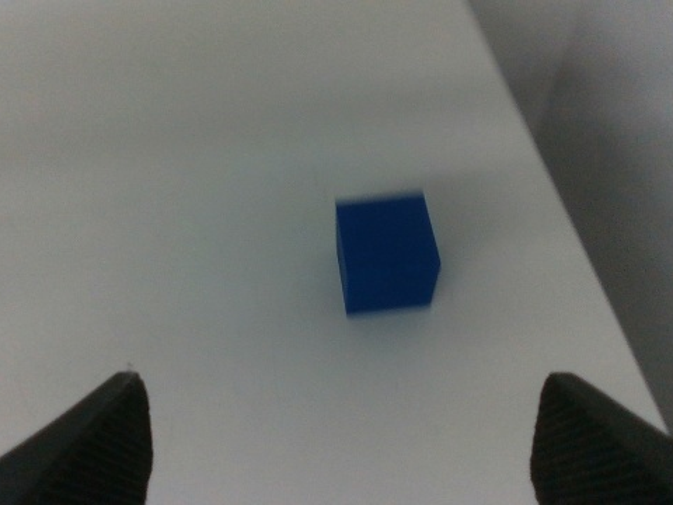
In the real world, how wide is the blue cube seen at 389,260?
Roughly 49 mm.
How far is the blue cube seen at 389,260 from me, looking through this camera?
Roughly 314 mm.
